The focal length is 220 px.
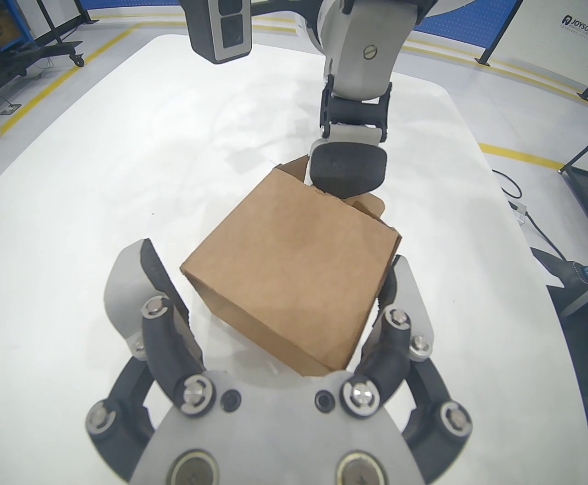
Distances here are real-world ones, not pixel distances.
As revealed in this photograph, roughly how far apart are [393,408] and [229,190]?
227 millimetres

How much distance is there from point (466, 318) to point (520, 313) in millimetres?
64

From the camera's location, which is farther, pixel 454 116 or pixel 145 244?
pixel 454 116

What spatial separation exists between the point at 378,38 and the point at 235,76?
11.69 inches

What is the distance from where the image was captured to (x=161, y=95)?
0.30 m

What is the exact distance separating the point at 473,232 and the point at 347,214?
0.21 m

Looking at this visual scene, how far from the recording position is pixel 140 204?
20.7cm

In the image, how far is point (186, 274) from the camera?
0.10 m

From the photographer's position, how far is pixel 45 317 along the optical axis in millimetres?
150

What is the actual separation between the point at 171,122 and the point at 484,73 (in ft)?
10.50

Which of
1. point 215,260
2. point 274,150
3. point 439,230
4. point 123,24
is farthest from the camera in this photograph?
point 123,24

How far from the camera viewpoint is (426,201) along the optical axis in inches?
9.72

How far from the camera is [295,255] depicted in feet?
0.33

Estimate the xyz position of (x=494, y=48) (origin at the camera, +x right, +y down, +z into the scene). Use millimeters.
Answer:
(2185, -2015, 1939)

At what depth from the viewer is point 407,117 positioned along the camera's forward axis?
0.34 metres

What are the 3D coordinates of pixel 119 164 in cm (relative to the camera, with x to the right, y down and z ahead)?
(-17.5, -8.9, 23.0)

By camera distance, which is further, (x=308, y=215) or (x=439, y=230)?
(x=439, y=230)

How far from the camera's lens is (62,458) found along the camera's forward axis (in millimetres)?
111

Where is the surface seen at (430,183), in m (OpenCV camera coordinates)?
(0.184, -0.077, 0.263)

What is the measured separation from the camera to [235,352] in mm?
153

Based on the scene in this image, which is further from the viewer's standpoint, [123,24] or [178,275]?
[123,24]

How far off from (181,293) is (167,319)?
0.334ft

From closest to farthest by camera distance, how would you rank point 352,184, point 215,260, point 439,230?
point 215,260, point 352,184, point 439,230
